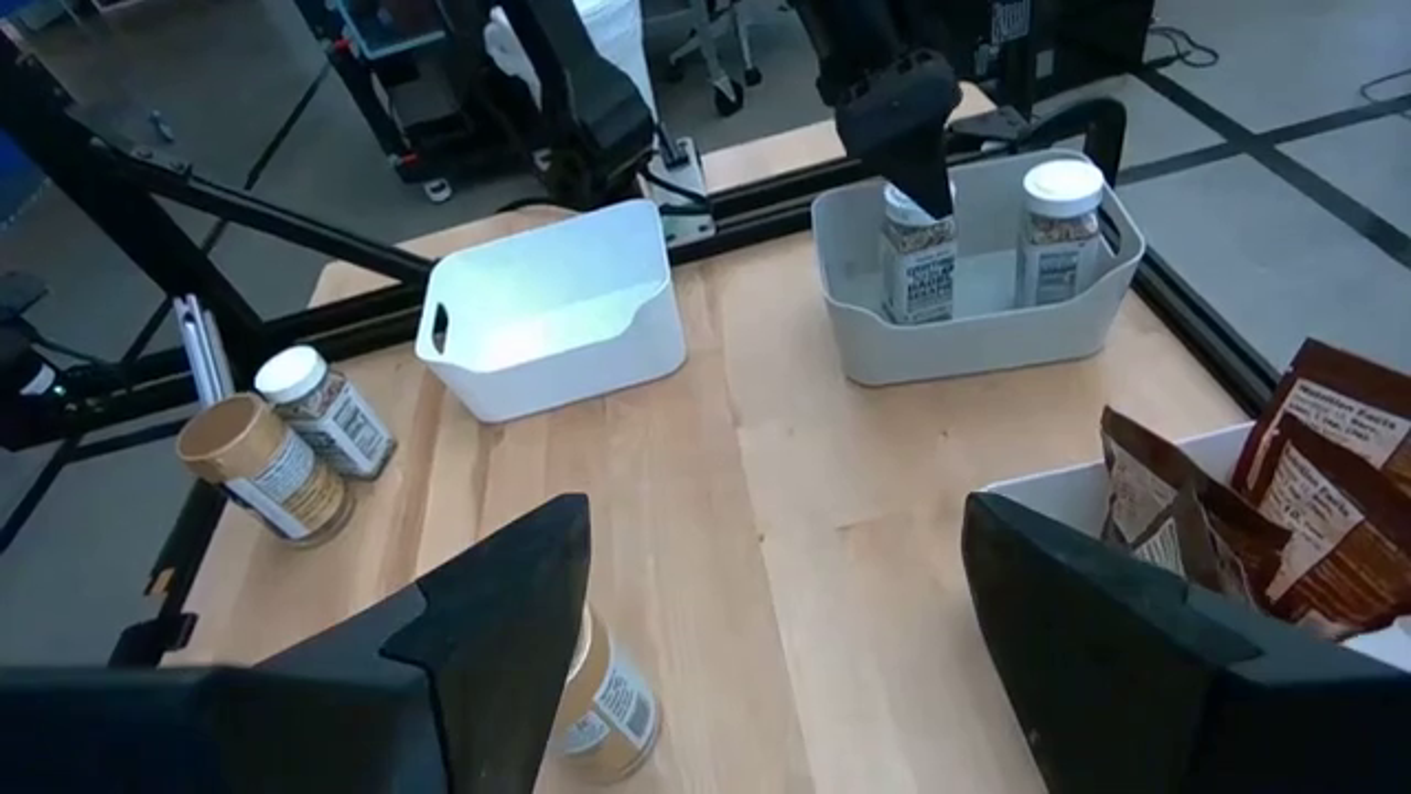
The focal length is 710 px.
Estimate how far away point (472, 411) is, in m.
0.561
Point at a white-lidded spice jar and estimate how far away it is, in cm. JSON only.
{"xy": [311, 393], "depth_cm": 49.8}
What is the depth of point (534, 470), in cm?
52.3
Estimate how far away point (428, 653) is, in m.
0.060
